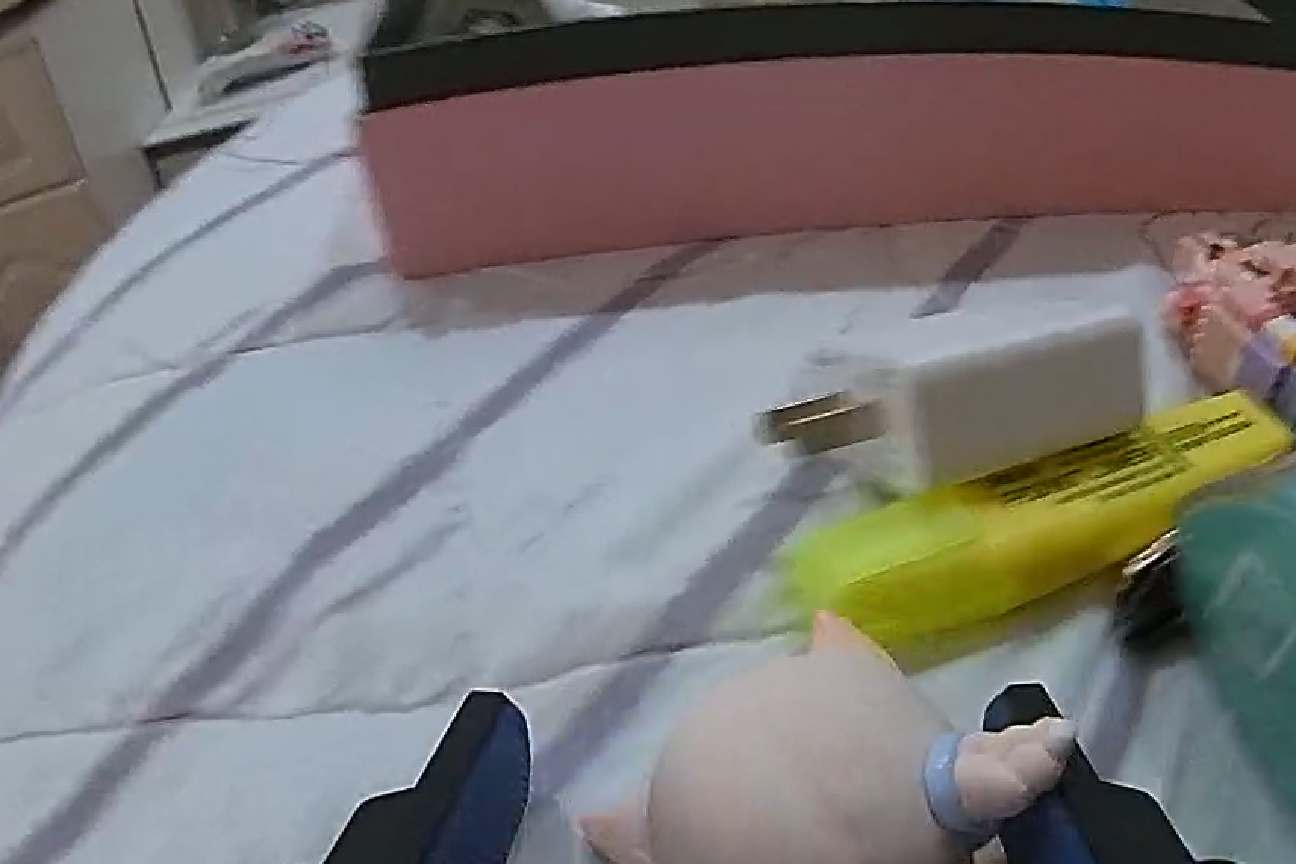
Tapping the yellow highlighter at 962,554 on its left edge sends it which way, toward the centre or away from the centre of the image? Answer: away from the centre
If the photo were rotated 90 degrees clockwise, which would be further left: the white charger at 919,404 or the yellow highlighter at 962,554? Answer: the yellow highlighter
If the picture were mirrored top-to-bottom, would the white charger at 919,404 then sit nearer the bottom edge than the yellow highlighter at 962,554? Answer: yes
